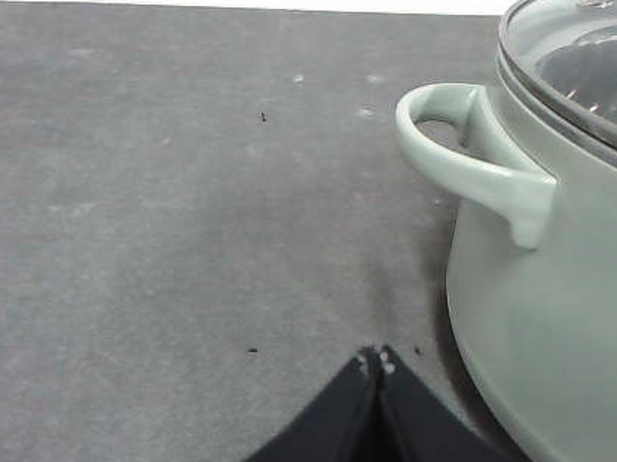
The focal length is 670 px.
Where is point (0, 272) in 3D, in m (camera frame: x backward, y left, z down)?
(-0.355, 0.152, 0.021)

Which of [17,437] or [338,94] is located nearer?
[17,437]

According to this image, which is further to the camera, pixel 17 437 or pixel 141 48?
pixel 141 48

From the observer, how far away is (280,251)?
37.0 cm

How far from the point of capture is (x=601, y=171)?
173mm

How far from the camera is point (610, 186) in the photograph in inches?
6.74

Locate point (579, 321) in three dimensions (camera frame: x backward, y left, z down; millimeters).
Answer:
(-195, -80, 27)

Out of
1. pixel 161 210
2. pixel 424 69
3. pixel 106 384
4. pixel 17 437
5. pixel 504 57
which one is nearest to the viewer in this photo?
pixel 504 57

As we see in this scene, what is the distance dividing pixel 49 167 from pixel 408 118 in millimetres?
299

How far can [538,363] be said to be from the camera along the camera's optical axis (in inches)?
8.46

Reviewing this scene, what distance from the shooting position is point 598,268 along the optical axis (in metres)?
0.182

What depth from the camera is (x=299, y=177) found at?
0.439 metres

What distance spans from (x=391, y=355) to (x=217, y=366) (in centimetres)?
18.3

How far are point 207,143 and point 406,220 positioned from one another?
159 mm

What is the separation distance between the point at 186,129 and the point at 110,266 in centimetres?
16.2

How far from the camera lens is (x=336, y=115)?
1.705 feet

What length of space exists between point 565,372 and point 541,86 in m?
0.090

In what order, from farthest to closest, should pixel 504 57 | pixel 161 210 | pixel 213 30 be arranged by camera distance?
pixel 213 30 → pixel 161 210 → pixel 504 57

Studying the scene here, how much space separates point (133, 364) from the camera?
0.301 m

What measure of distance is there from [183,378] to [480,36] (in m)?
0.526

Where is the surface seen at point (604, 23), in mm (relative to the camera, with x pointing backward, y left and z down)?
(-295, -133, -94)

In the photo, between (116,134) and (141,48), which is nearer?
(116,134)

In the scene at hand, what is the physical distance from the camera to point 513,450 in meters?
0.260
